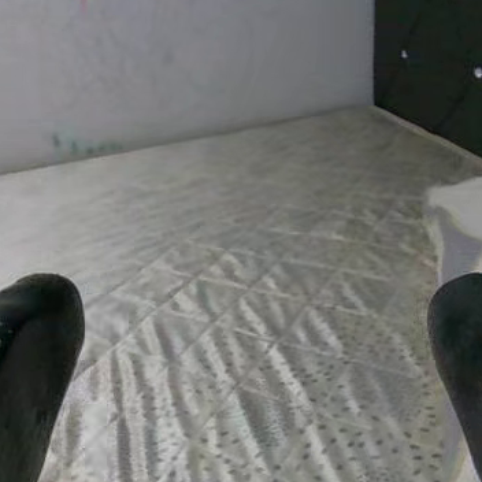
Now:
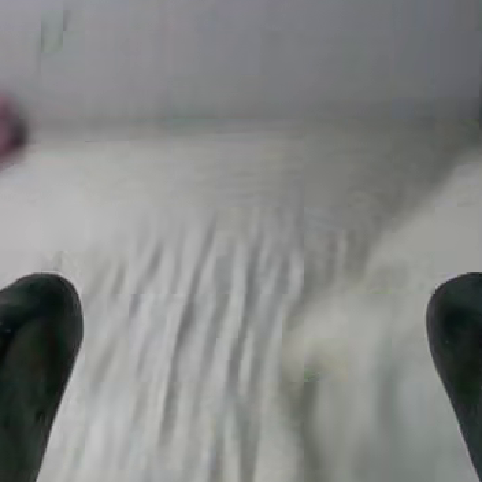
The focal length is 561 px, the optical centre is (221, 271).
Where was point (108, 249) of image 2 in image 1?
[107, 349]
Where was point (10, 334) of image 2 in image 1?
on the gripper
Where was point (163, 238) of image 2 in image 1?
[162, 322]
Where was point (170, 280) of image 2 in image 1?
[206, 378]
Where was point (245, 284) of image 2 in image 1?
[291, 366]
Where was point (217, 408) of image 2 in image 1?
out of view
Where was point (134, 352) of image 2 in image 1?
out of view
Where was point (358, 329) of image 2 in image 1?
out of view
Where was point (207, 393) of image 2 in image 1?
out of view
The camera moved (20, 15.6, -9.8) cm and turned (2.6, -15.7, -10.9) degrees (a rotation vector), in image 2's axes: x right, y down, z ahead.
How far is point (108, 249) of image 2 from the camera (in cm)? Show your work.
Same point in image 1: (107, 349)
Lens distortion: small
Corrected for the turn = (107, 349) rotated by (-2.6, 15.7, 10.9) degrees = (246, 365)
Disparity in x = 246 - 108 = 138 px
Pixels from centre = 246 - 221 = 25 px
Depth = (focal length · move right - pixels from centre · move ahead) / disparity = (561 · 20 - 25 · (-9.8)) / 138 = (11220 - (-245)) / 138 = 11465 / 138 = 83.1 cm
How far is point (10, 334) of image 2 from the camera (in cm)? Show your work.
Same point in image 1: it moves with the camera, so can't triangulate
Estimated depth ≈ 7.2 cm
